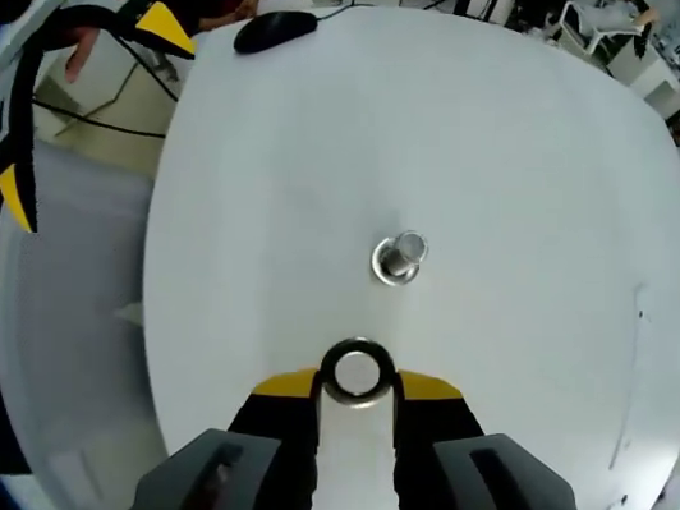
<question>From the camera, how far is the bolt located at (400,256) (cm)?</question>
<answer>About 14.1 centimeters.</answer>
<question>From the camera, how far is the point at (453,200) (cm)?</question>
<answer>About 21.3 centimeters.</answer>
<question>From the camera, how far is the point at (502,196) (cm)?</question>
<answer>About 21.2 centimeters.</answer>
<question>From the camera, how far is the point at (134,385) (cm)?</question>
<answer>About 19.5 centimeters.</answer>
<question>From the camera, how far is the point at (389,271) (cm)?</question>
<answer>About 19.0 centimeters.</answer>
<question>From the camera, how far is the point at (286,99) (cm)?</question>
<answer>About 23.8 centimeters.</answer>
